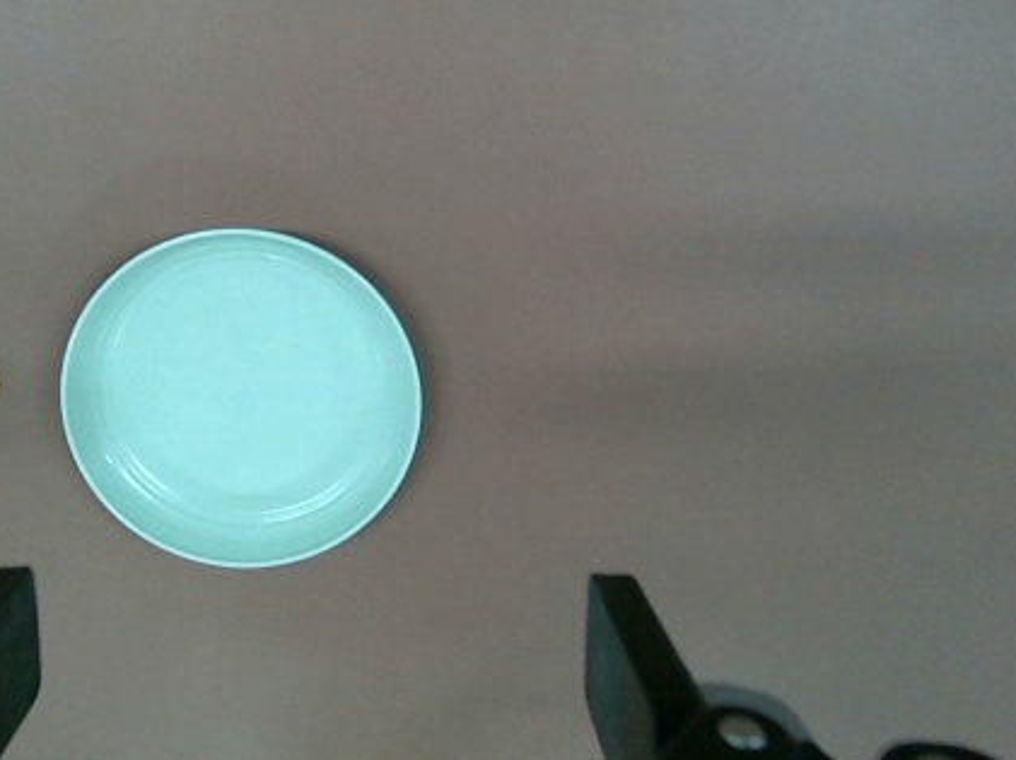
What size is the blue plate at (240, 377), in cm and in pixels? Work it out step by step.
Physical size ~ 19.8 cm
Edge pixels: (61, 398), (421, 398)
Apparent size = 421 - 61 = 360 px
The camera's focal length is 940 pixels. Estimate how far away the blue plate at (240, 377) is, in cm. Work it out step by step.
Depth = focal length * physical size / apparent size = 940 * 19.8 / 360 = 51.7 cm
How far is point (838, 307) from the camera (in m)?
0.526
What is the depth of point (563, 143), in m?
0.507
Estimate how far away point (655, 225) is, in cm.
51.6
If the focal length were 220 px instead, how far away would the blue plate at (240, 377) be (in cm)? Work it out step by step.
Depth = focal length * physical size / apparent size = 220 * 19.8 / 360 = 12.1 cm
